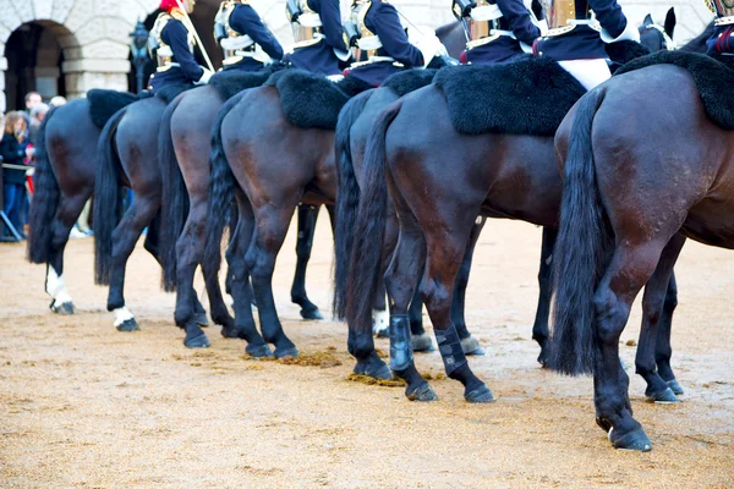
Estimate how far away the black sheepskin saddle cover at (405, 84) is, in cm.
1382.0
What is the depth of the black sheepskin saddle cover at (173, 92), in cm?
1860.9
